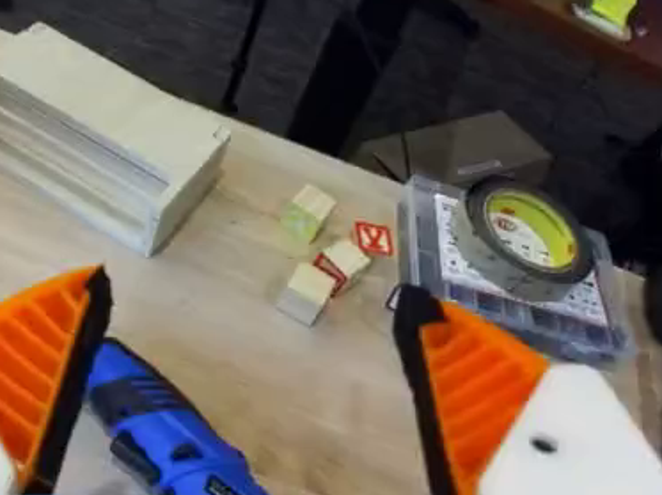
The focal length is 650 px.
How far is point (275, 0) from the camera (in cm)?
249.6
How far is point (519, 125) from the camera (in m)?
2.241
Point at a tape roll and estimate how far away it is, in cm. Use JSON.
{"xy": [520, 236], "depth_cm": 55.5}
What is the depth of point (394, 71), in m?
2.384
